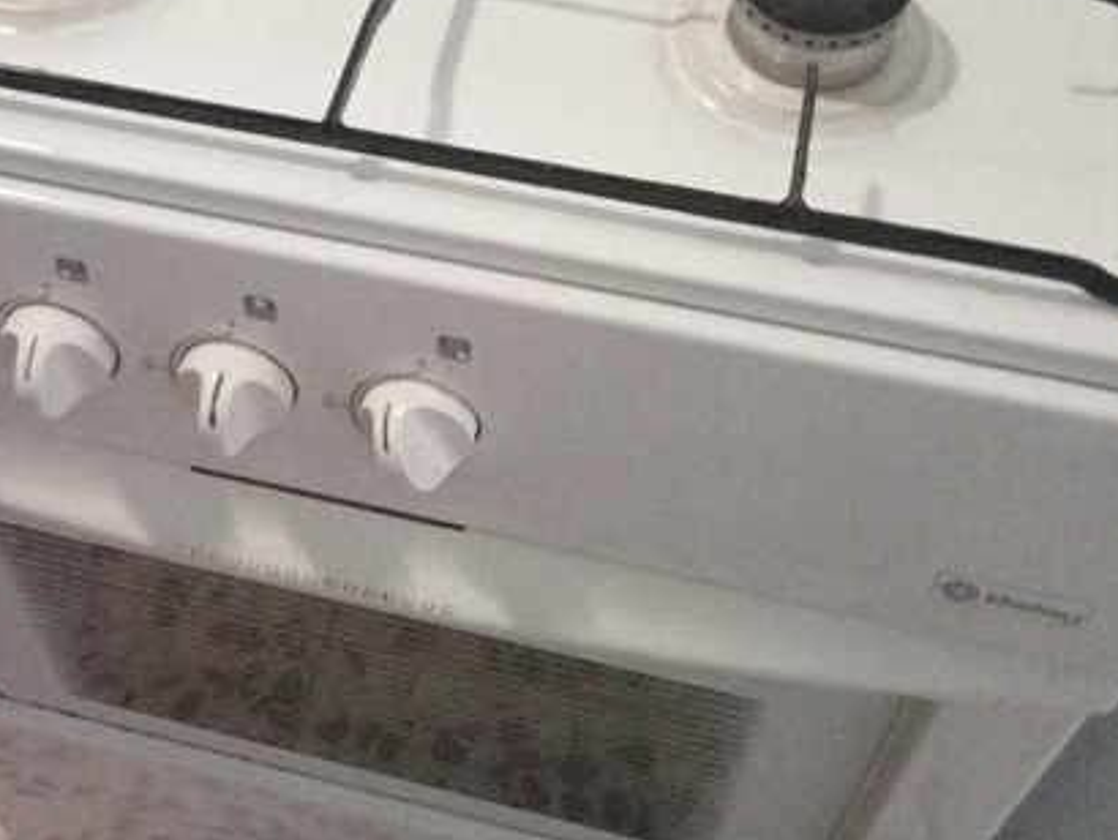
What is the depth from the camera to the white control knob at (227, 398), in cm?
54.9
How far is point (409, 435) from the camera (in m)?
0.527
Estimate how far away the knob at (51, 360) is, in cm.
55.9
